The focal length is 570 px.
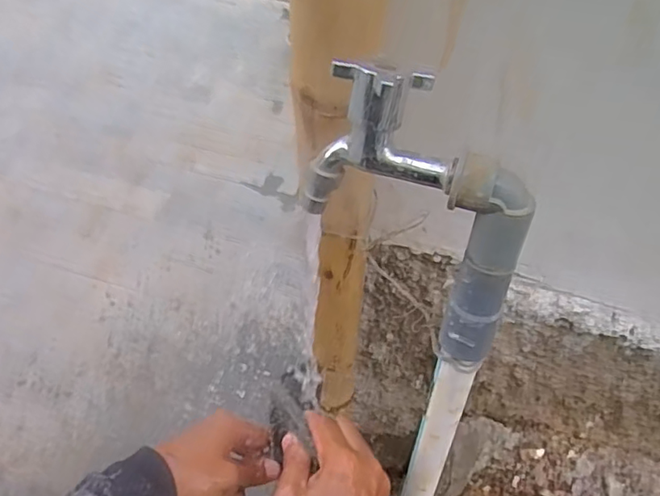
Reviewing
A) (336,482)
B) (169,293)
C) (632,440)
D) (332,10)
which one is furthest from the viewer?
(169,293)

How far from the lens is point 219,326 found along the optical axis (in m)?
1.756

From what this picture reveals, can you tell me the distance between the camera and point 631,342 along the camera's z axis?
0.545 m

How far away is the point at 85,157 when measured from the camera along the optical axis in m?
2.257

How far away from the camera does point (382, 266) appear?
1.937 ft

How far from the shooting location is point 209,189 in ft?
7.255

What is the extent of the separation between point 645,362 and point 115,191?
194.3cm

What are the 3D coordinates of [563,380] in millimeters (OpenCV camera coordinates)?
(261, 147, 639)

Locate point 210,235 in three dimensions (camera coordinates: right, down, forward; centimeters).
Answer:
(-42.4, -4.5, 203.7)

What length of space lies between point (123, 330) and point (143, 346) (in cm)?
8.5

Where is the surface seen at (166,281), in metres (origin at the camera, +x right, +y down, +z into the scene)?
(-0.530, 0.109, 1.857)

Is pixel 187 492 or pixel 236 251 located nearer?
pixel 187 492

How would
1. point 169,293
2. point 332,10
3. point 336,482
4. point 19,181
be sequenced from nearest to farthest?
point 332,10, point 336,482, point 169,293, point 19,181

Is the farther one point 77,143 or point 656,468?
point 77,143

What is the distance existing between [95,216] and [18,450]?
2.767 ft

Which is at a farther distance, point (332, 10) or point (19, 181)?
point (19, 181)

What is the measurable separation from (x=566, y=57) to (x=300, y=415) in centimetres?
32.8

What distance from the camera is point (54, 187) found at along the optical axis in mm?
2123

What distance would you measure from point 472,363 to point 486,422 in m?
0.439

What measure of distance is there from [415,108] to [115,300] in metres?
1.565

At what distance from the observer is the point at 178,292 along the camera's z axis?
1834 millimetres

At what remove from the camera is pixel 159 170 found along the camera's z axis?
2.237 meters

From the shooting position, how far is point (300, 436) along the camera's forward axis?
1.497 ft
